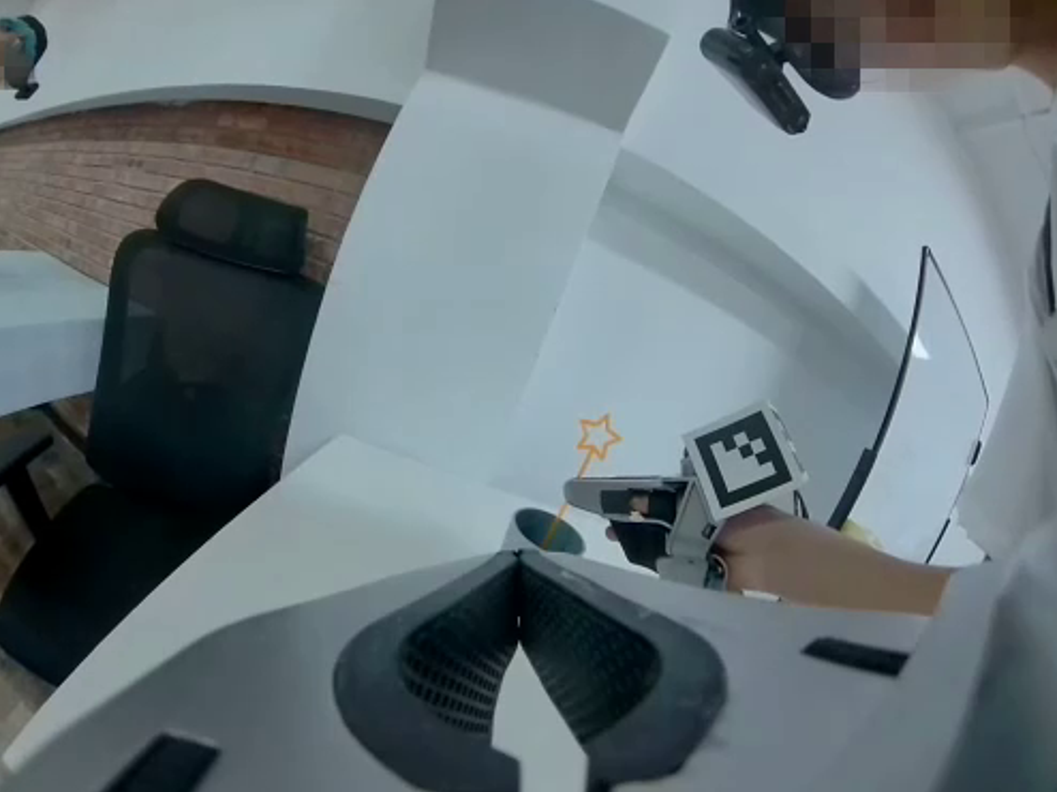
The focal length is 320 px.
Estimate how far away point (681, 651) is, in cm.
4.7
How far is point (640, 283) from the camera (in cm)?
72.2
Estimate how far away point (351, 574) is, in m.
0.299
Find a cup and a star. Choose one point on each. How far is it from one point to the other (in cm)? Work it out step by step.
Cup: at (531, 525), depth ~ 33.4 cm
Star: at (598, 435), depth ~ 80.0 cm
Gap across the image ~ 20.9 cm
Depth gap = 80.0 - 33.4 = 46.6 cm
Total distance = sqrt(gap across the image**2 + depth gap**2) = sqrt(20.9**2 + 46.6**2) = 51.1 cm
